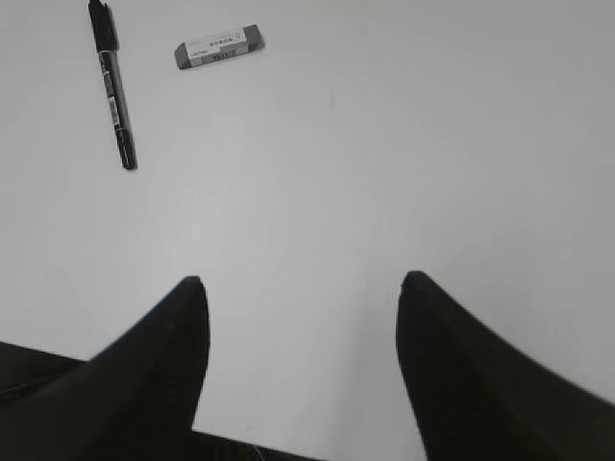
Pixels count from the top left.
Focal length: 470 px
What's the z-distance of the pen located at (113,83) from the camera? 0.338 m.
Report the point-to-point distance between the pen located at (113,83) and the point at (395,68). 0.204 m.
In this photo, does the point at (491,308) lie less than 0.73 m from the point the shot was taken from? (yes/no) Yes.
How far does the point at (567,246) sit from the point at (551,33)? 0.163 m.
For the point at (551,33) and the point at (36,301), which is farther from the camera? The point at (551,33).
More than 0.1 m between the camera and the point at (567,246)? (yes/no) Yes.
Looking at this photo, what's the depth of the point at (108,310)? 0.306 m.
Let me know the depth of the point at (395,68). 0.350 m.
